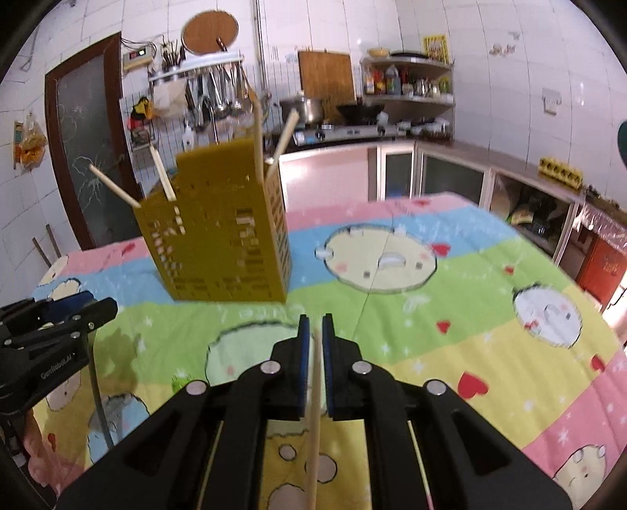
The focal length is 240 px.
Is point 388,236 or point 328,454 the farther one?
point 388,236

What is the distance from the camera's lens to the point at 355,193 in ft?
4.62

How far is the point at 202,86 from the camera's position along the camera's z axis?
1065 millimetres

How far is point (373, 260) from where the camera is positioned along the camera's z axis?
0.29 meters

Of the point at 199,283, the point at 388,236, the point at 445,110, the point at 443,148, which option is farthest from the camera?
the point at 445,110

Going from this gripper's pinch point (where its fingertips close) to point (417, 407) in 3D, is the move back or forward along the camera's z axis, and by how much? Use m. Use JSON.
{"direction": "back", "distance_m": 0.068}

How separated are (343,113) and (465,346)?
60.55 inches

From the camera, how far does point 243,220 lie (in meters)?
0.21

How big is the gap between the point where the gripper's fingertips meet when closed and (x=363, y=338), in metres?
0.09

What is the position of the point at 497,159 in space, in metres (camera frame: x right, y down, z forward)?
(1.062, -0.567, 1.017)

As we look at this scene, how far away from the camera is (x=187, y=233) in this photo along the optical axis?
0.705 feet

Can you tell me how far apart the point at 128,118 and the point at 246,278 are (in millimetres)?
1570

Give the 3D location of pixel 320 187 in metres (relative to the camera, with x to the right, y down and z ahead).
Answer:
(0.034, -0.381, 1.274)

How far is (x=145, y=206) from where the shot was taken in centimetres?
19.9

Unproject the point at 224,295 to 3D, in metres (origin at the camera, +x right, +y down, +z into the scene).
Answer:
(-0.101, 0.043, 0.257)

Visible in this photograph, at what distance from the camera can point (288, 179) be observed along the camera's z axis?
3.753ft

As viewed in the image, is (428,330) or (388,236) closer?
(428,330)

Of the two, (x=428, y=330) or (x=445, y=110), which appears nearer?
(x=428, y=330)

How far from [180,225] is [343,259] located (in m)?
0.19

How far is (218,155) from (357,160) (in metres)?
1.19

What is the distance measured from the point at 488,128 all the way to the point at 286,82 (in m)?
1.51

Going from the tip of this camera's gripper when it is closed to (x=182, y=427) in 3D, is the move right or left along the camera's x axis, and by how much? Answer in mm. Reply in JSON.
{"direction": "left", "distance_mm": 36}

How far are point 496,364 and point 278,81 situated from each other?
5.794 ft

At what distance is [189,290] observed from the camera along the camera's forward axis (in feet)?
0.85

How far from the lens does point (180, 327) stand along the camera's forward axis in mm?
226

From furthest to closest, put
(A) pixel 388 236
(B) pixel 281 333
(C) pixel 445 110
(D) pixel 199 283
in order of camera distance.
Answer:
(C) pixel 445 110, (A) pixel 388 236, (D) pixel 199 283, (B) pixel 281 333

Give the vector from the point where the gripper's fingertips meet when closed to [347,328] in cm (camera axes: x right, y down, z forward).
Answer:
(3.0, 2.8, 8.6)
